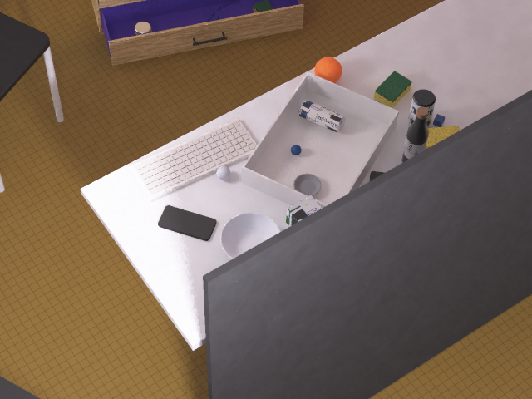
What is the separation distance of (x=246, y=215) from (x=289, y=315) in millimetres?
362

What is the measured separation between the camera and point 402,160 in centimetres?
342.4

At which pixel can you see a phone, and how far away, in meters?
(187,223), 3.288 meters

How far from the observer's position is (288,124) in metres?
3.495

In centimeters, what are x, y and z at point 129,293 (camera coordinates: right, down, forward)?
(-48.0, 32.8, 415.3)

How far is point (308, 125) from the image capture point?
11.466 ft

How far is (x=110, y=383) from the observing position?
3959 mm

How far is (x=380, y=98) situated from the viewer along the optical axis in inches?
139.24

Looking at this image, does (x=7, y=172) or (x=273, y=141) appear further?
(x=7, y=172)

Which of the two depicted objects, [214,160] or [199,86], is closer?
[214,160]

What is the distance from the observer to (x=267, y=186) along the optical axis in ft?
10.907

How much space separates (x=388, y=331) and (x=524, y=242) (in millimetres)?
537

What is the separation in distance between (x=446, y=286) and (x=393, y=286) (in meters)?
0.328

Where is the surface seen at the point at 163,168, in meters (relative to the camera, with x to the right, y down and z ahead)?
(-0.293, -0.089, 3.380)

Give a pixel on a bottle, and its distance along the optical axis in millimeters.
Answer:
[416,135], 3296 millimeters

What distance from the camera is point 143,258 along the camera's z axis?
10.598 feet

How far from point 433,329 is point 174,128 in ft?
4.442

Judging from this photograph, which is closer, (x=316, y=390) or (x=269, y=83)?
(x=316, y=390)

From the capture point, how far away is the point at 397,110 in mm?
3440
